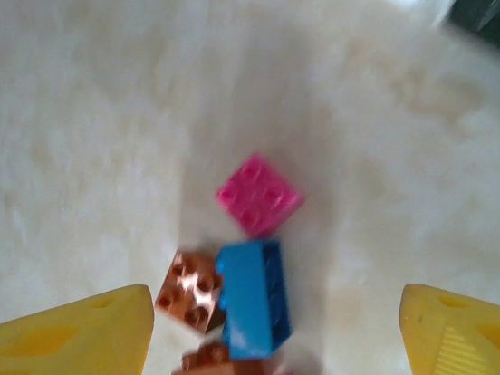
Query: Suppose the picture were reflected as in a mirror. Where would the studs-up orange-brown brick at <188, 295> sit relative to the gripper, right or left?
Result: right
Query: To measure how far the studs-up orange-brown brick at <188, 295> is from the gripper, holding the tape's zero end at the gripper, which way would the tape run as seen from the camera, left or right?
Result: left
